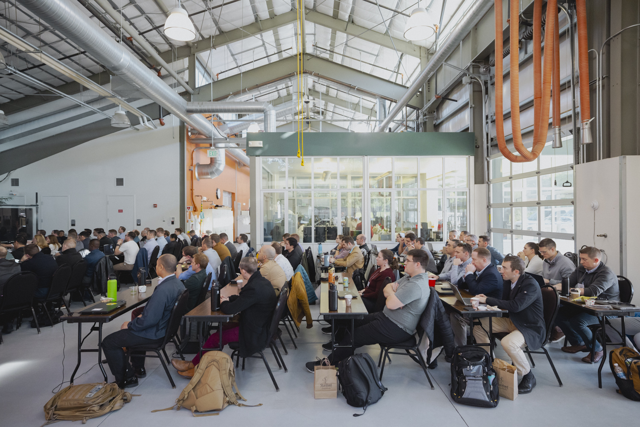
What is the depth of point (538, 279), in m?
4.379
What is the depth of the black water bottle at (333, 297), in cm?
346.9
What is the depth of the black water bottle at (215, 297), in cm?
343.4
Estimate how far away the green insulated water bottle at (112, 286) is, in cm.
383.2
